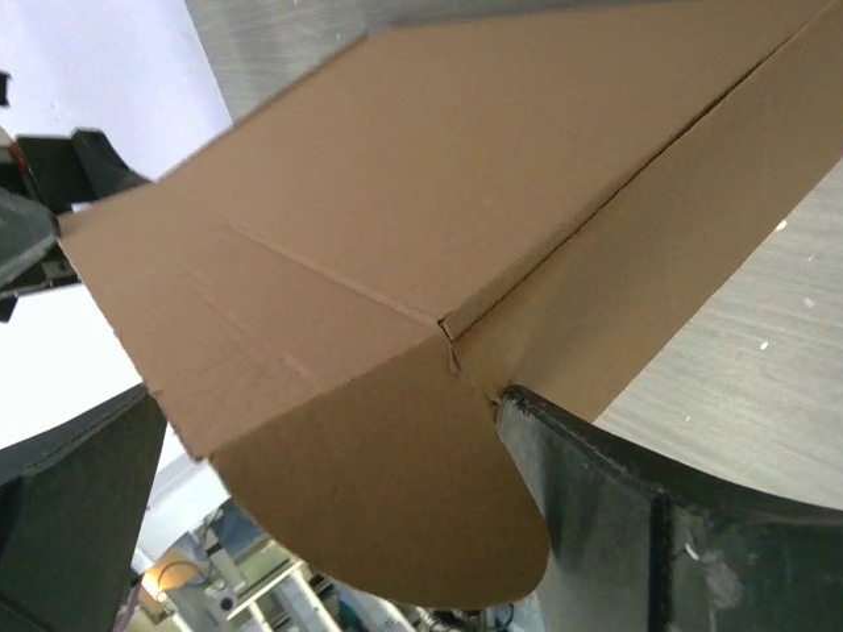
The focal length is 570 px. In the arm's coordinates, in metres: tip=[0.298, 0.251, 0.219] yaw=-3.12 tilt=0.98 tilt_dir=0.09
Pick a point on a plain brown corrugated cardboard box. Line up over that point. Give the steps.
Plain brown corrugated cardboard box: at (459, 229)
Spot straight below the gripper: (768, 131)
Offset right in the picture ≈ -0.007 m
Offset up in the picture ≈ 0.027 m (measured in the arm's xy plane; from this camera angle, the point appears below the landing spot)
Picture right, in the arm's axes = (cos(yaw), sin(yaw)) = (cos(-3.12), sin(-3.12)) = (-1.000, -0.022)
Picture up, in the arm's axes = (-sin(yaw), cos(yaw)) = (0.022, -1.000)
Move = offset right · picture right + offset up · picture up = -0.007 · (-1.000, -0.022) + 0.027 · (0.022, -1.000) = (0.008, -0.027) m
New position = tip + move = (0.298, 0.251) + (0.008, -0.027) = (0.306, 0.224) m
Length of the move = √(0.008² + (-0.027)²) = 0.028 m
Lined up to begin with (within 0.02 m)? 0.028 ≥ 0.02, so no
